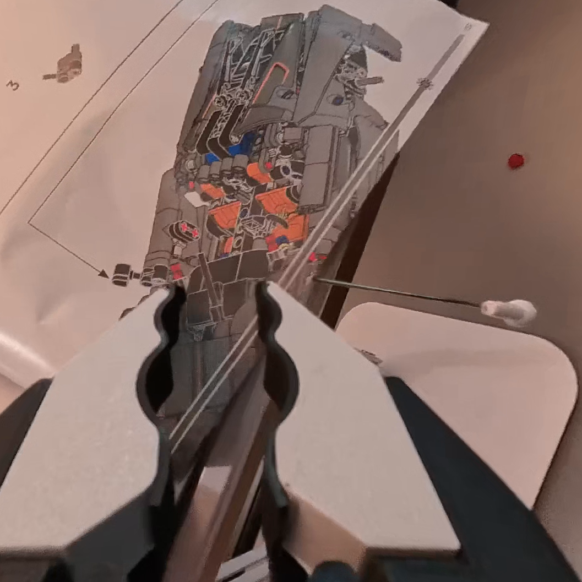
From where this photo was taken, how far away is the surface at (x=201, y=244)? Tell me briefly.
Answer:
0.140 metres or so.
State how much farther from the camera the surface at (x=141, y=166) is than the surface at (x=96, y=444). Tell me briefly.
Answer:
The gap is 0.077 metres.
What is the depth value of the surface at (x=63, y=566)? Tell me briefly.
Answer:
Around 0.054 metres.
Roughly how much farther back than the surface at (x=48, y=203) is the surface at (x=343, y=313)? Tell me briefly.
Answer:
Looks like 0.235 metres.
